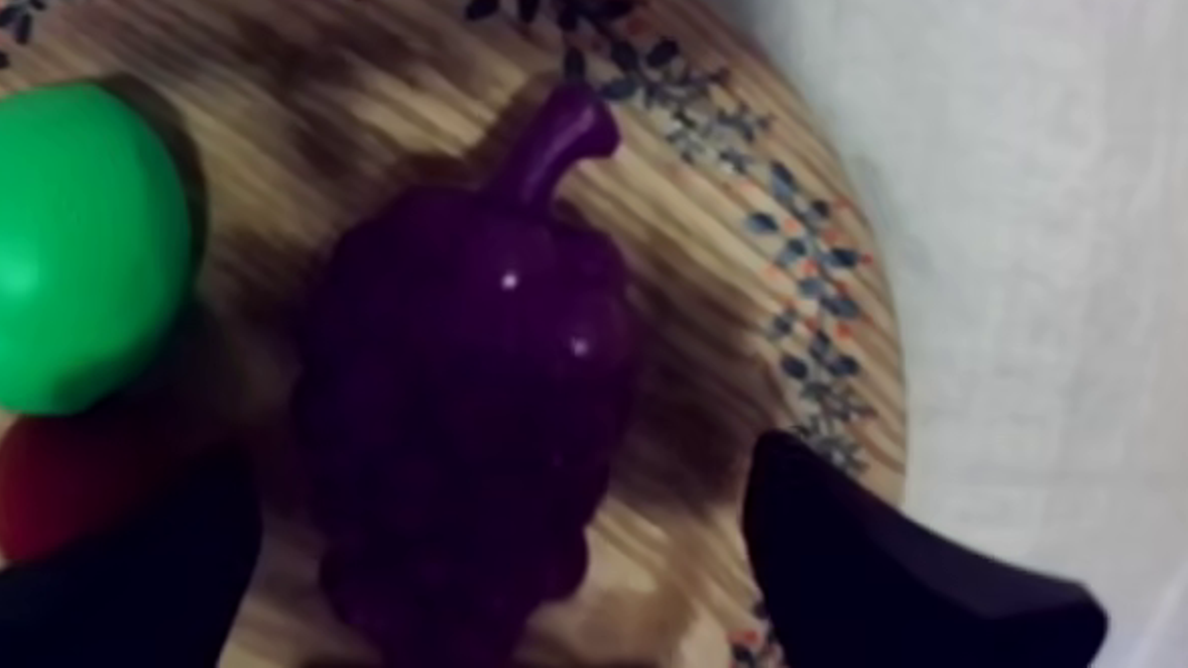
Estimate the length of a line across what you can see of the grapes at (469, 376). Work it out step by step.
Physical size ≈ 5.8 cm
Edges: (299, 376), (636, 376)
Apparent size = 636 − 299 = 337 px
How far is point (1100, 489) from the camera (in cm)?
18.9
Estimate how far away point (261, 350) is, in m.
0.166
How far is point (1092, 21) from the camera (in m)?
0.166
